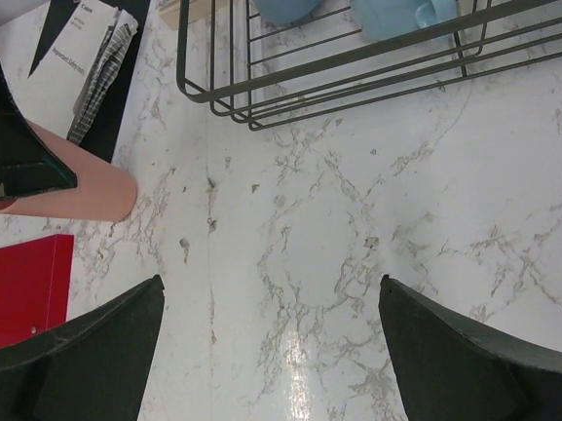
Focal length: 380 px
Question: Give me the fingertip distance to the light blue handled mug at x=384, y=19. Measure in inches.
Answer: 11 inches

